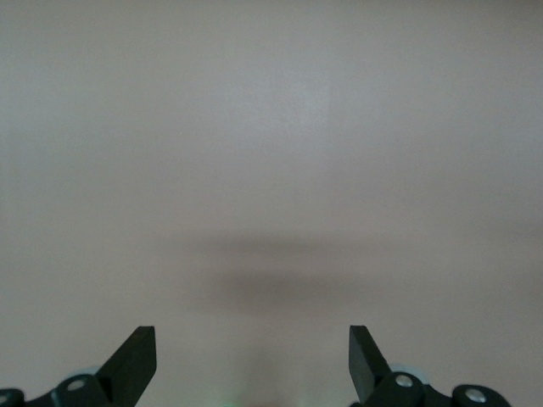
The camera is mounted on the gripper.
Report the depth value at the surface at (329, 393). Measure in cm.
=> 66.7 cm
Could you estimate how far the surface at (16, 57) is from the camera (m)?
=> 0.608 m
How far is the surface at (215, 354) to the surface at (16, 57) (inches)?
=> 27.0 in
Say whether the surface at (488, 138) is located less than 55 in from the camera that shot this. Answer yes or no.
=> Yes
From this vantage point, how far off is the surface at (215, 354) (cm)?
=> 67.1 cm
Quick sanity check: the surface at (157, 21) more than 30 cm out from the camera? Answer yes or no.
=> Yes
